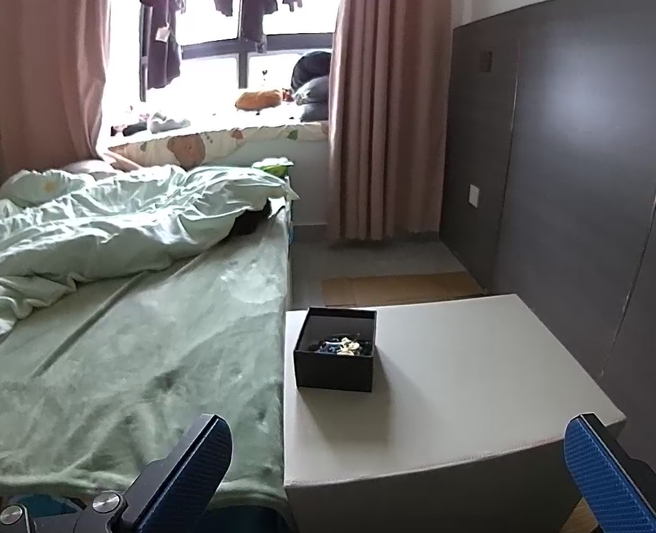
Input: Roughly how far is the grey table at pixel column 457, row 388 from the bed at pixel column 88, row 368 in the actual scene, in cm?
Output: Estimated: 55.9 centimetres.
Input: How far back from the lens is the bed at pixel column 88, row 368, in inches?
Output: Its depth is about 21.2 inches.
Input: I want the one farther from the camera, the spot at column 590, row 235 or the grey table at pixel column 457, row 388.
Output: Probably the spot at column 590, row 235.
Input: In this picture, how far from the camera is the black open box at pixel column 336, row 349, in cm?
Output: Somewhere near 52.5 centimetres.
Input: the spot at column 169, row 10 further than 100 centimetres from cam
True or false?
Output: true
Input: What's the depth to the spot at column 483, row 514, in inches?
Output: 16.5 inches or so.
